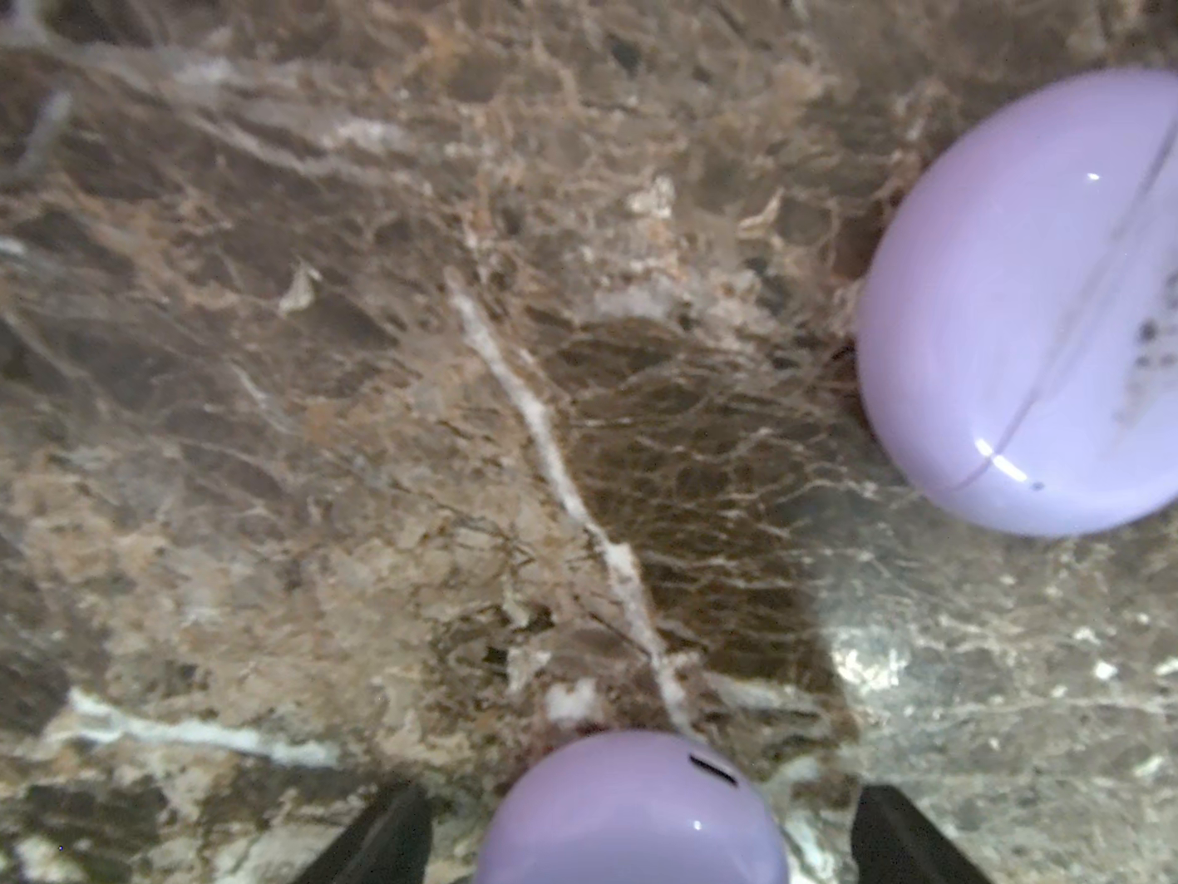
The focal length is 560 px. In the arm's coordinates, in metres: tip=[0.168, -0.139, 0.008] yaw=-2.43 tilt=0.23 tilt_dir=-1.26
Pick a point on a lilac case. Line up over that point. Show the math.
Lilac case: at (627, 871)
Where the gripper would land: (640, 814)
Error right in the picture ≈ -0.003 m
Error up in the picture ≈ 0.008 m, after correcting for the viewing angle (in raw pixels, the point is below the landing spot)
Picture right, in the arm's axes = (cos(yaw), sin(yaw)) = (cos(-2.43), sin(-2.43)) = (-0.757, -0.653)
Picture up, in the arm's axes = (-sin(yaw), cos(yaw)) = (0.653, -0.757)
Move = error right × picture right + error up × picture up = -0.003 × (-0.757, -0.653) + 0.008 × (0.653, -0.757) = (0.007, -0.004) m
Target = tip + move = (0.168, -0.139) + (0.007, -0.004) = (0.175, -0.143) m
Length of the move = √(0.007² + (-0.004)²) = 0.008 m
Lined up already (within 0.02 m)? 0.008 < 0.02, so yes
